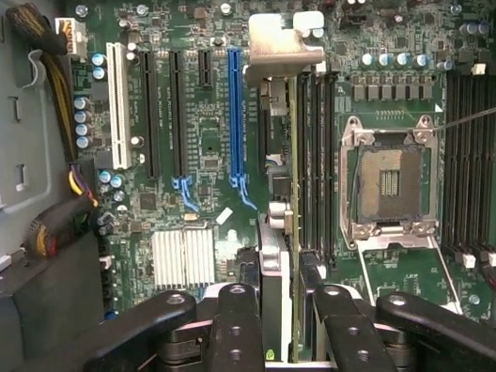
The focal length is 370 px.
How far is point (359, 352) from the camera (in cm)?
7.6
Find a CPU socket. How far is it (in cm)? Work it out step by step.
Position in the image: (386, 179)
Endpoints: (388, 130), (388, 246)
Size in the image = 246 - 130 = 116 px
Real size ≈ 8.7 cm
Depth = focal length * real size / size in the image = 370 * 8.7 / 116 = 27.7 cm
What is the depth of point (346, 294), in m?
0.107
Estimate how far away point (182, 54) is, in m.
0.261
